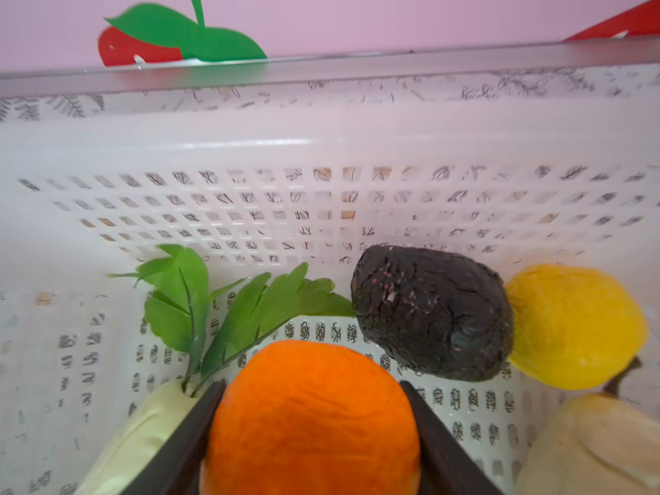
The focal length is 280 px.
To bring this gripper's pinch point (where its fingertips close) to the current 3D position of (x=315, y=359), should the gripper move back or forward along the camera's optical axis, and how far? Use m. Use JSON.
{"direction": "back", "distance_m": 0.018}

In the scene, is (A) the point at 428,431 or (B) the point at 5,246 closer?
(A) the point at 428,431

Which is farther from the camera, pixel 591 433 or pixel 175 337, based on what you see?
pixel 175 337

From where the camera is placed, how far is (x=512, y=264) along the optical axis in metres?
0.160

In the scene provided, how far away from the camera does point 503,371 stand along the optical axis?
0.547 ft

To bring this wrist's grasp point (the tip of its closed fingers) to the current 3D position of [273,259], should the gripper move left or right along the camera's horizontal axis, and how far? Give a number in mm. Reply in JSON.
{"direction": "left", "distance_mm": 27}

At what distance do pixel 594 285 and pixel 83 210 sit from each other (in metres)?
0.225

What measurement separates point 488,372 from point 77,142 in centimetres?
17.6

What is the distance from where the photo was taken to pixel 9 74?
231mm

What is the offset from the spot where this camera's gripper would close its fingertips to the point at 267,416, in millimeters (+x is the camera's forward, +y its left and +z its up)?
(-28, 8, 10)

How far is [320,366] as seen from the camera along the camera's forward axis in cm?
7.6

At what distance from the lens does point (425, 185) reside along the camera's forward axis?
4.17 inches

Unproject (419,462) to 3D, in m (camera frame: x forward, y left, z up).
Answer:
(0.074, -0.022, -0.051)

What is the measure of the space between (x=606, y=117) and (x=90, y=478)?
0.237m

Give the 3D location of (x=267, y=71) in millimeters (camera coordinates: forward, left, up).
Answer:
(230, 54, 141)

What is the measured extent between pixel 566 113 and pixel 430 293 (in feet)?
0.226

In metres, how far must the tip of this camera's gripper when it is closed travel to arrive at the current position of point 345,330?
0.079

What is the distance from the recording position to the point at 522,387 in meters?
0.165

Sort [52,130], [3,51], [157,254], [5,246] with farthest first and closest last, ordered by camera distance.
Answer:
1. [3,51]
2. [157,254]
3. [5,246]
4. [52,130]

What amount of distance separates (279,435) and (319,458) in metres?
0.010

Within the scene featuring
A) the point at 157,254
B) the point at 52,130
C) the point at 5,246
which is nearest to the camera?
the point at 52,130

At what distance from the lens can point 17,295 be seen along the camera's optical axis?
184 mm

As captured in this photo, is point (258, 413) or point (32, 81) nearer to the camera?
point (258, 413)

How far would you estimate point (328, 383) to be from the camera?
0.073 m

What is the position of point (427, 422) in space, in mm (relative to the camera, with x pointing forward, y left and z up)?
(76, -26, -43)

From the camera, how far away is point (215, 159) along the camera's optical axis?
9.3 centimetres

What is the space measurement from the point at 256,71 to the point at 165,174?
0.579 ft
